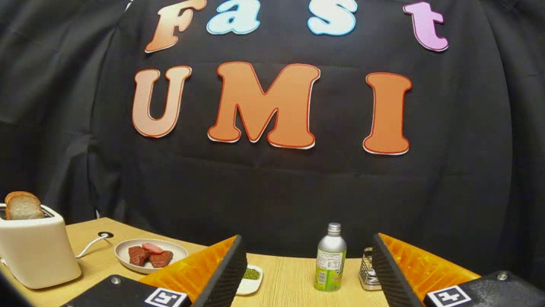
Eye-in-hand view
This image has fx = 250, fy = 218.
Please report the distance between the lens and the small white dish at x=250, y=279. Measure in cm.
50.4 cm.
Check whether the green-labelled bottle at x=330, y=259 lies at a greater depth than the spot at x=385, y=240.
Yes.
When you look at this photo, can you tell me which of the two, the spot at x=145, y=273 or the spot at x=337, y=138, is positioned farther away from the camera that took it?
The spot at x=337, y=138.
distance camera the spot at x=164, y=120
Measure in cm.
93.9 cm.
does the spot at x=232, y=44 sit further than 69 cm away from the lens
Yes.
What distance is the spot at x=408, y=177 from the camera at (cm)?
73.2 cm.
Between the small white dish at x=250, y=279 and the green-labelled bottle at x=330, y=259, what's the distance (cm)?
19.5 cm.
